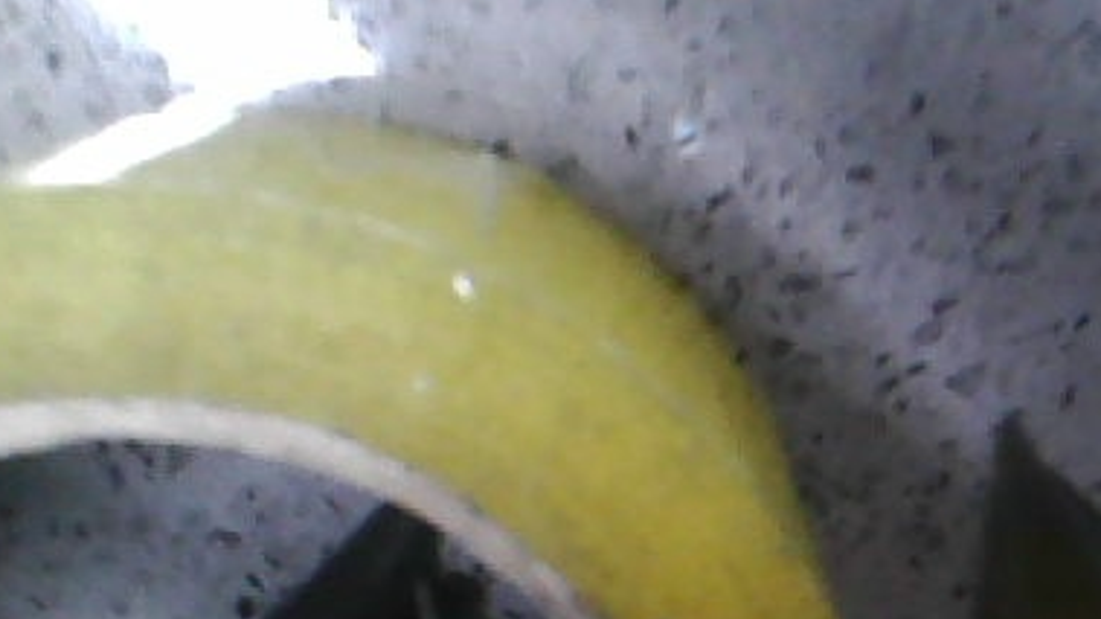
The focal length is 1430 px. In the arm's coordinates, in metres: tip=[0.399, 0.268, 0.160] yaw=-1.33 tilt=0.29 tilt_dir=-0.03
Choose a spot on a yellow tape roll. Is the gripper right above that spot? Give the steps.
Yellow tape roll: pixel (347, 300)
Where the gripper would land: (733, 588)
Offset right in the image ~ -0.027 m
Offset up in the image ~ 0.027 m
Image right, in the arm's axes = (cos(yaw), sin(yaw)) = (cos(-1.33), sin(-1.33)) = (0.238, -0.971)
Image up, in the arm's axes = (-sin(yaw), cos(yaw)) = (0.971, 0.238)
Move = offset right * image right + offset up * image up = -0.027 * (0.238, -0.971) + 0.027 * (0.971, 0.238) = (0.020, 0.033) m
Target = tip + move = (0.399, 0.268) + (0.020, 0.033) = (0.419, 0.301) m
Length of the move = sqrt(0.020**2 + 0.033**2) = 0.039 m
Lined up (within 0.02 m)? 0.039 >= 0.02, so no
